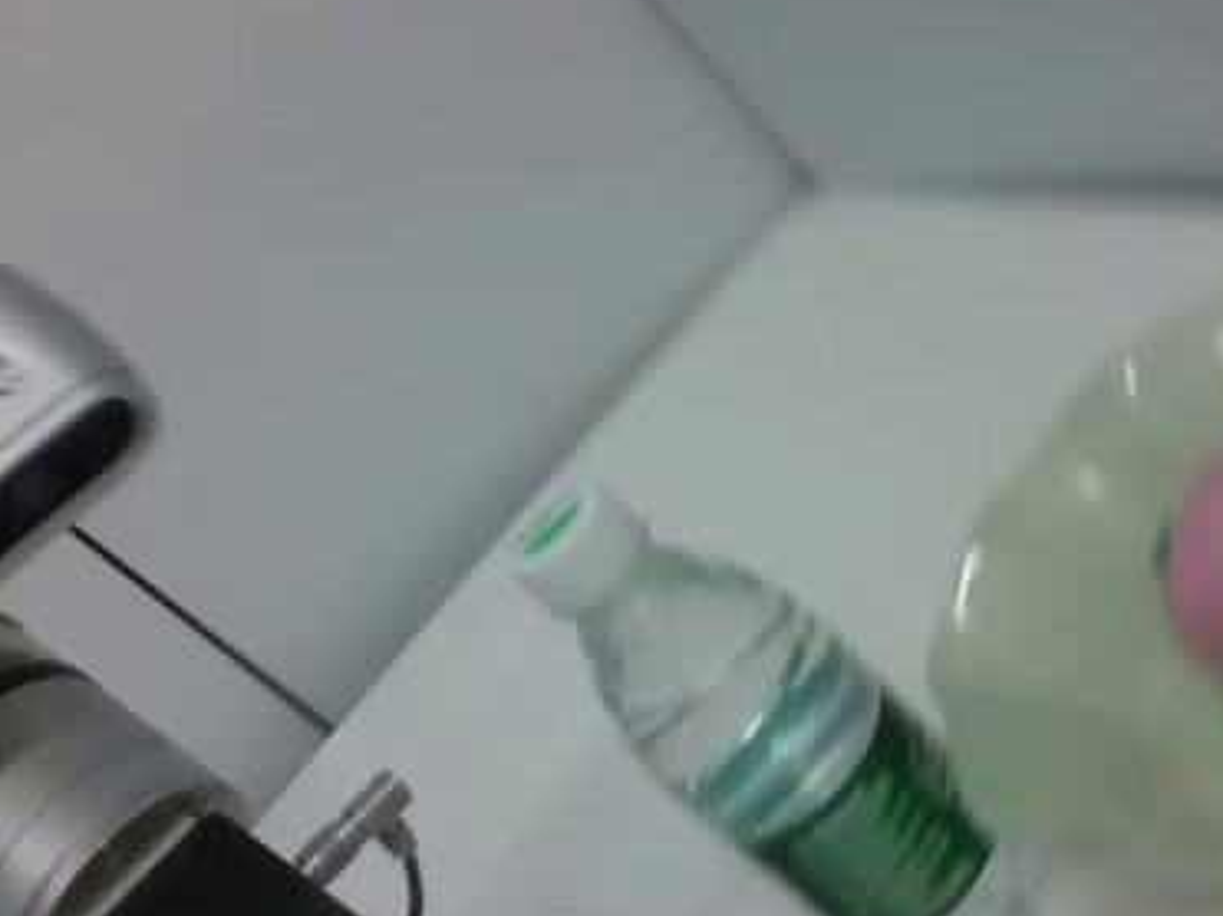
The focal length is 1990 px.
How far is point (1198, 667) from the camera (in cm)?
55.6
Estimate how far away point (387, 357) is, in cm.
92.0
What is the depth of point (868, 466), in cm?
76.2
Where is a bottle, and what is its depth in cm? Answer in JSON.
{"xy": [766, 766], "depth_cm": 49.4}
